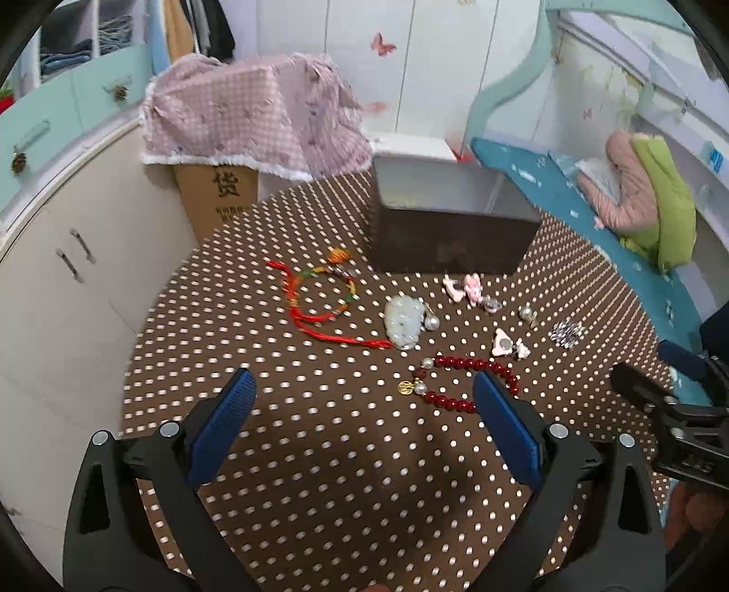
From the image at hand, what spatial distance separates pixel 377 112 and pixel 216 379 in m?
1.47

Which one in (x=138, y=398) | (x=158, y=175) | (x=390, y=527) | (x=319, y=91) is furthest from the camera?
(x=319, y=91)

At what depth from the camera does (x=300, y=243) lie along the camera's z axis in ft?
0.85

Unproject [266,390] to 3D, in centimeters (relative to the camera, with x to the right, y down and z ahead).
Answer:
(-6.4, 6.3, 16.9)

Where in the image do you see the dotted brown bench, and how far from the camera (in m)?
(346,479), 0.138 m

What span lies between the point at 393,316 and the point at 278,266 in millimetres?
109

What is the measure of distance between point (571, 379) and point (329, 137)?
46.19 inches

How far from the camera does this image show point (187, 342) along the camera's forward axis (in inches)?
7.26

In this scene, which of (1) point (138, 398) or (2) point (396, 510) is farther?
(1) point (138, 398)

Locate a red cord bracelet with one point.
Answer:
(314, 303)

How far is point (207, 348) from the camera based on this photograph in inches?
7.22

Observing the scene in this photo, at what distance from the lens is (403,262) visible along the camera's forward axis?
0.754 feet

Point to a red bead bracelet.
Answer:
[469,367]

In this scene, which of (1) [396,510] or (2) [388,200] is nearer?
(1) [396,510]

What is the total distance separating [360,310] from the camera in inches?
8.46

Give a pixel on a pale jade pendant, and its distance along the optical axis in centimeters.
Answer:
[403,323], 20.1 centimeters

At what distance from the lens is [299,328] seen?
0.657ft

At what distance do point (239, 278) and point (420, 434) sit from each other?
19.0cm

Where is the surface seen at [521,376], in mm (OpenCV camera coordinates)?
(119, 61, 182)

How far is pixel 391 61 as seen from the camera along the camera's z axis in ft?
3.27

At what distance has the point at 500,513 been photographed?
0.393 ft
